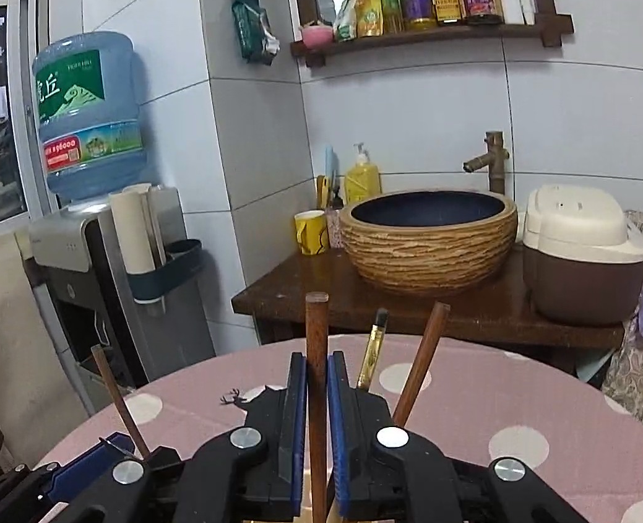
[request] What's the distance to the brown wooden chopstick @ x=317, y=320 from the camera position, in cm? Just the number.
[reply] 12.5
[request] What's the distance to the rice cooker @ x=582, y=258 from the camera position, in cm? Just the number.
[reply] 45.7
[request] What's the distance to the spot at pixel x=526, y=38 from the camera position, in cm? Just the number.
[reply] 74.1
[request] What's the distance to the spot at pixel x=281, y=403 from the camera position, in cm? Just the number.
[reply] 9.2
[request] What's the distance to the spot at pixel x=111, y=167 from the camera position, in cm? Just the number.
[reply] 72.7
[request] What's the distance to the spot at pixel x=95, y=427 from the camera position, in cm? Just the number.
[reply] 43.6
